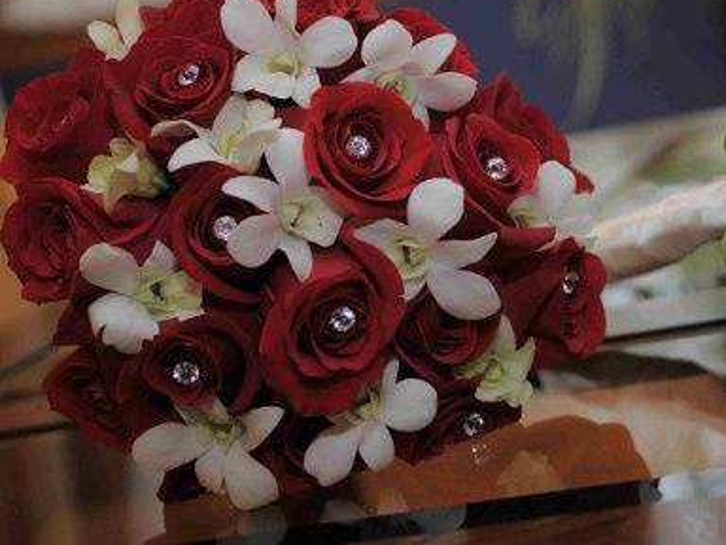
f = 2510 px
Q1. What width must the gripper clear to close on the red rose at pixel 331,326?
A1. Probably around 2.6 inches.

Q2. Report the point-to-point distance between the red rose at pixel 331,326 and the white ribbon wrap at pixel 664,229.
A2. I'd say 9.1 inches.

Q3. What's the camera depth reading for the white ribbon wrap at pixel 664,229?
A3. 43.9 inches from the camera.

